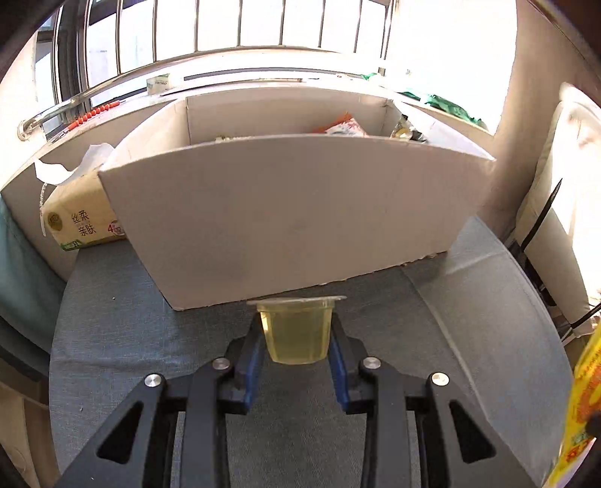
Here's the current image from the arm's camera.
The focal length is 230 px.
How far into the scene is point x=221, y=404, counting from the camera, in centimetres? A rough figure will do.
Its depth is about 6 centimetres.
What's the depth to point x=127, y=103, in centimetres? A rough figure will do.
I'd say 31 centimetres.
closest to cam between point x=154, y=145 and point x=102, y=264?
Should be point x=154, y=145.
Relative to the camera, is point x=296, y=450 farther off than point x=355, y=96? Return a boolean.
false
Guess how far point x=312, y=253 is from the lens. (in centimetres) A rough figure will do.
About 15 centimetres from the camera.
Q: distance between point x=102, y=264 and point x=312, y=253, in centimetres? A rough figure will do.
I get 22 centimetres.
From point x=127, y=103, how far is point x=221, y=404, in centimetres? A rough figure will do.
I get 57 centimetres.
